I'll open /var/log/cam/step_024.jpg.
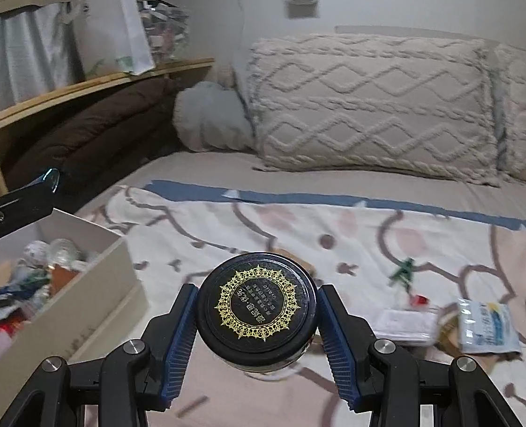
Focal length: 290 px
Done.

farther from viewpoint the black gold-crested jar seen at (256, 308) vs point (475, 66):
point (475, 66)
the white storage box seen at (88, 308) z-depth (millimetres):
249
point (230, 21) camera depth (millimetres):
1054
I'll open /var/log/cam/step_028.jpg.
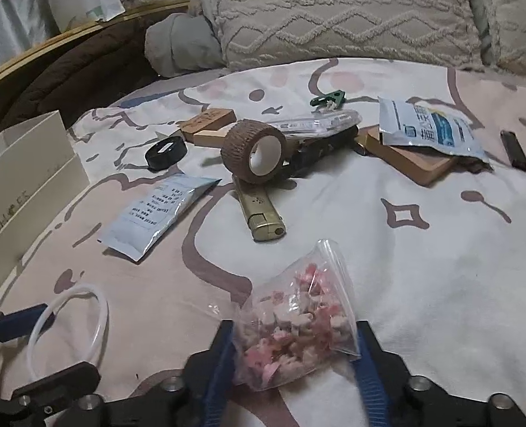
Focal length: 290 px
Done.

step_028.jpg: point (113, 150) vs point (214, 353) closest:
point (214, 353)
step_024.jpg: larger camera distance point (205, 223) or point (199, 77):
point (199, 77)
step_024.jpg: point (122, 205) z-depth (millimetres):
552
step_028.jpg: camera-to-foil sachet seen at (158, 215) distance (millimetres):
210
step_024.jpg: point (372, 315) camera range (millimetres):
294
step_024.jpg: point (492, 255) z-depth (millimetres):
319
